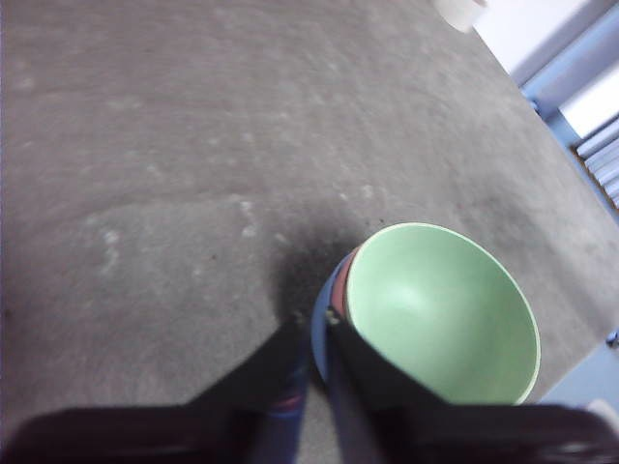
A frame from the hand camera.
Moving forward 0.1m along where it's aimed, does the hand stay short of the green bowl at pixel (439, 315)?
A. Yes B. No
A
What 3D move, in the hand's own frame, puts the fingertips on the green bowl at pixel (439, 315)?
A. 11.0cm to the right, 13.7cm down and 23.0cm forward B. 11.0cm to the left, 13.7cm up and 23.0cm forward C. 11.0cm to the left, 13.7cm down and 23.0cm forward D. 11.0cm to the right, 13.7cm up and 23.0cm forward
A
